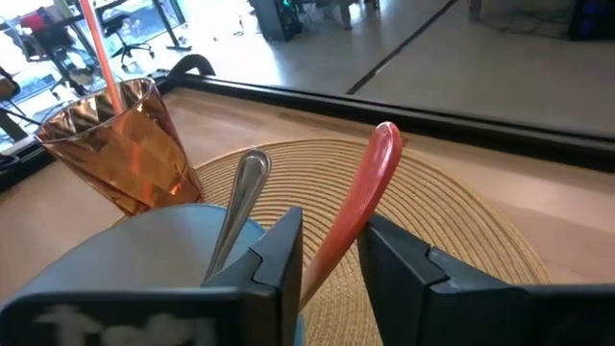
What horizontal-and-vertical displacement aligns the gripper with the orange-handled utensil at pixel (370, 178)?
Answer:
0.8 cm to the right, 2.1 cm up.
Looking at this photo, what's the depth of the orange-handled utensil at pixel (370, 178)?
Answer:
~9.3 cm.
